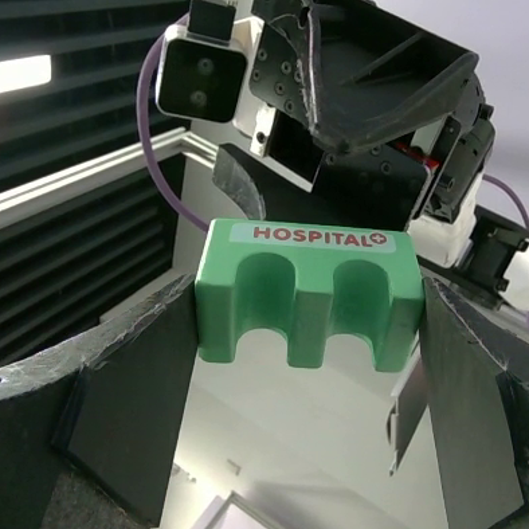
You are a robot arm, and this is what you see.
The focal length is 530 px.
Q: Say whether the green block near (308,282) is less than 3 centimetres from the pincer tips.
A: yes
